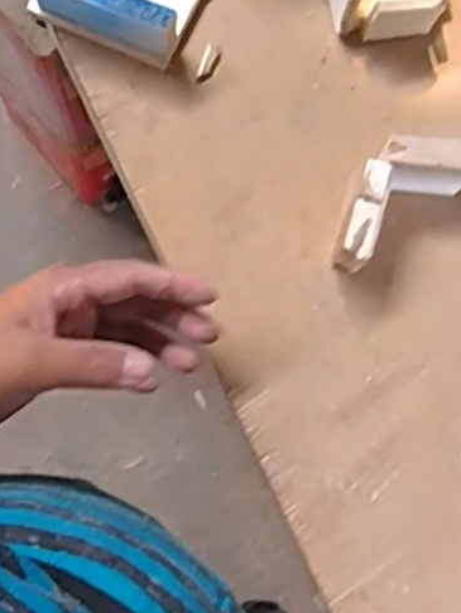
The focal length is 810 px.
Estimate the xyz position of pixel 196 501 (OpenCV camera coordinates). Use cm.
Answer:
(-4.7, 26.9, 122.3)

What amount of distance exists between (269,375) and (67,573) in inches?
6.11

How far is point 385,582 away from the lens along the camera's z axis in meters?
0.46

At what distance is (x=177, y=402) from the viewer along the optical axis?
1230mm

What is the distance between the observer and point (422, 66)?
504mm

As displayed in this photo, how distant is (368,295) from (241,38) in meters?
0.18

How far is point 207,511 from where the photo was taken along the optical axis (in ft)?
4.00

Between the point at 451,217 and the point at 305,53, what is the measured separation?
13.9 cm

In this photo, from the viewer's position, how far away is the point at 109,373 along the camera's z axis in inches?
15.17

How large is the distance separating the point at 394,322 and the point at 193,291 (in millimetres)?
130

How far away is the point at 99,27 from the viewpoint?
1.542 feet

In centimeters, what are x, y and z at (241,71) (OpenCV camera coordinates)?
(0.7, -15.0, 50.0)

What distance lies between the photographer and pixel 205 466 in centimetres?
122.4

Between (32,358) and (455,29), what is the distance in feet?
1.11

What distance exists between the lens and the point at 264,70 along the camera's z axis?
0.50 m

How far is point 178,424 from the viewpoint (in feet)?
4.03

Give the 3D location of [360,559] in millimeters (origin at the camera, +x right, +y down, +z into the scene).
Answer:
(69, 130, 458)

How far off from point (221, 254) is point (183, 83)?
0.11 metres
